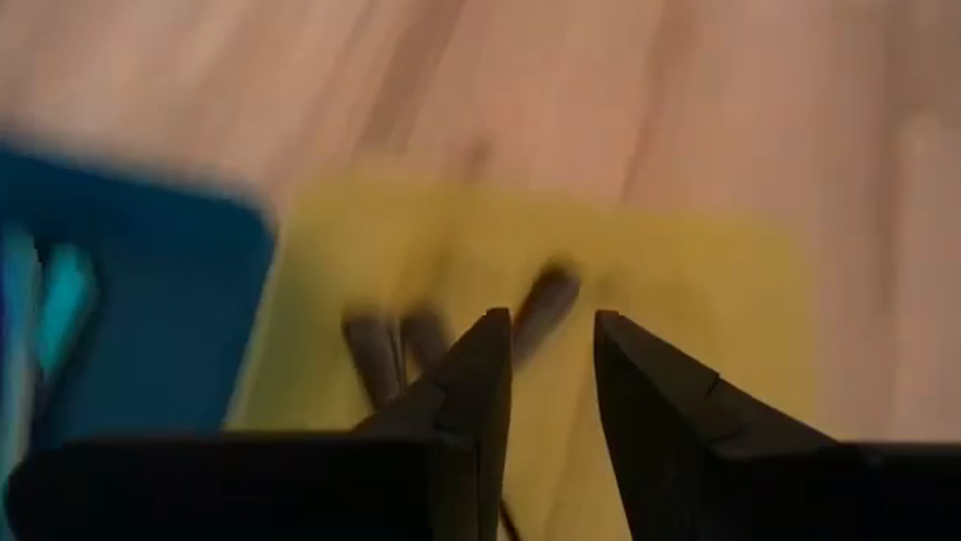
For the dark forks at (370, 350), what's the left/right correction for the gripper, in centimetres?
Estimate: 7.4 centimetres left.
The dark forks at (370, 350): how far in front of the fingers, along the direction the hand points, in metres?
0.107 metres.
